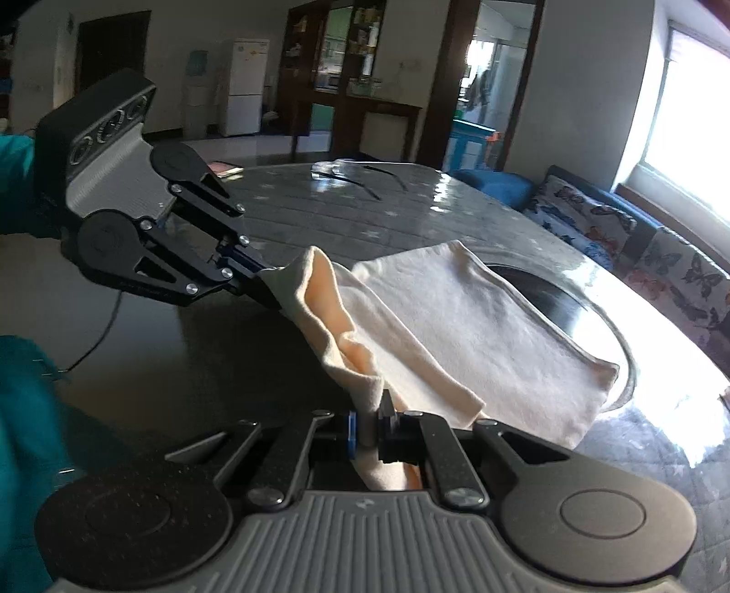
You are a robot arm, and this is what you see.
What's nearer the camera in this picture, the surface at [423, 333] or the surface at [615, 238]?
the surface at [423, 333]
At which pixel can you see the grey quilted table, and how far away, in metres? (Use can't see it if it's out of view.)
[411, 219], 0.5 meters
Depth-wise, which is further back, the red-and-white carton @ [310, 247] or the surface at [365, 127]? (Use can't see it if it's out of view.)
can't see it
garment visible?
yes
